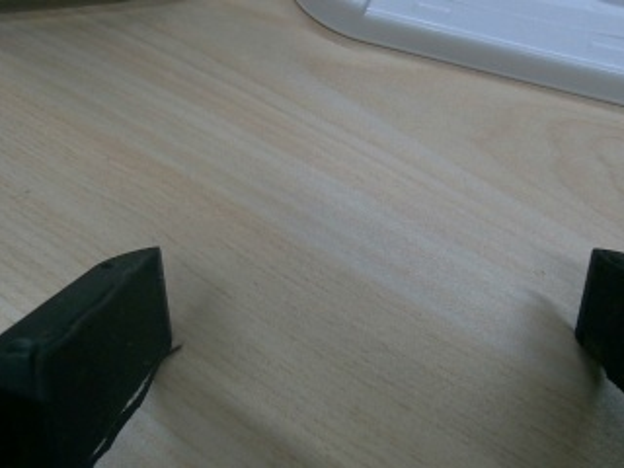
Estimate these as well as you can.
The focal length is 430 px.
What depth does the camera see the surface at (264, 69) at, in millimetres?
135 millimetres.

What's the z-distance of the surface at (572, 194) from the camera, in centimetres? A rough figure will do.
11 centimetres.

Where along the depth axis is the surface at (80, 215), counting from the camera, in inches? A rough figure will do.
5 inches.

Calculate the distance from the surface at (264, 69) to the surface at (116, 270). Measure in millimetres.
87 millimetres.

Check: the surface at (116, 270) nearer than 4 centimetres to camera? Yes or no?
No.

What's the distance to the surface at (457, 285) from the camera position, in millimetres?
100 millimetres.

